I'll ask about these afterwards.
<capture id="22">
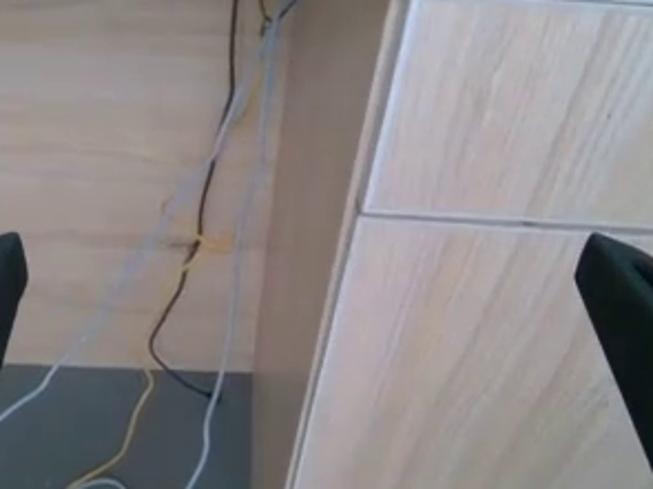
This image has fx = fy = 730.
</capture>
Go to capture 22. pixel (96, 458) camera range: 113.9 cm
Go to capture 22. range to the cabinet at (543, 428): 51.9 cm
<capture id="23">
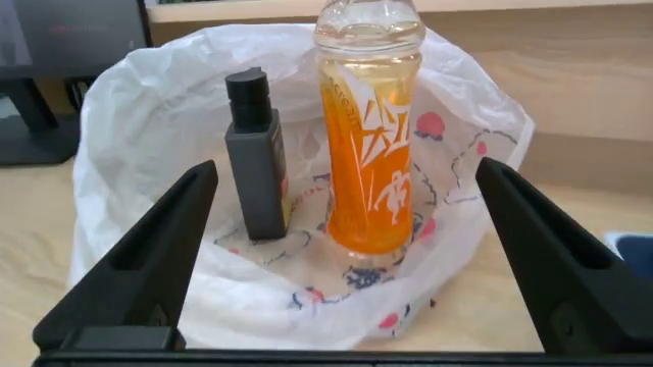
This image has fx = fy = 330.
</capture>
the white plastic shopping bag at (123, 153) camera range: 23.1 cm
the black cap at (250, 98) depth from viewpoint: 19.4 cm
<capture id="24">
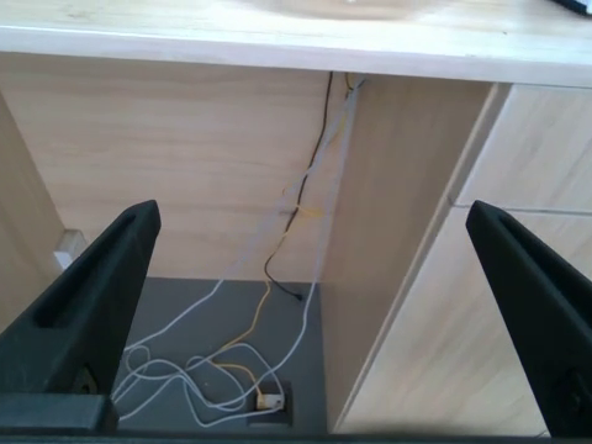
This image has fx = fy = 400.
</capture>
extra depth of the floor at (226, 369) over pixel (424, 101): 61.6 cm
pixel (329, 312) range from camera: 107.6 cm
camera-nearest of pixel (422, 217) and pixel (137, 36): pixel (137, 36)
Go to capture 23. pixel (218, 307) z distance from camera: 20.1 cm
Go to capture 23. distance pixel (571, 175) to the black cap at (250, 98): 31.5 cm
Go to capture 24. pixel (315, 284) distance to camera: 128.8 cm
